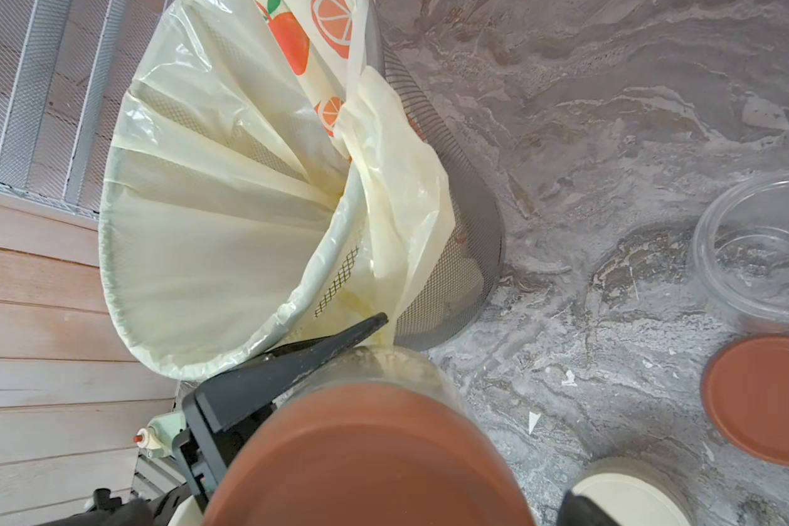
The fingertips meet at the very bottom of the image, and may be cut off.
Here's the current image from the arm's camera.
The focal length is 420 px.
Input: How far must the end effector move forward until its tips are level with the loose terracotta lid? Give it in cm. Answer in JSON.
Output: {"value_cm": 16.3}
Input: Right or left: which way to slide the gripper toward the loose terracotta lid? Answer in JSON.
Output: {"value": "right"}
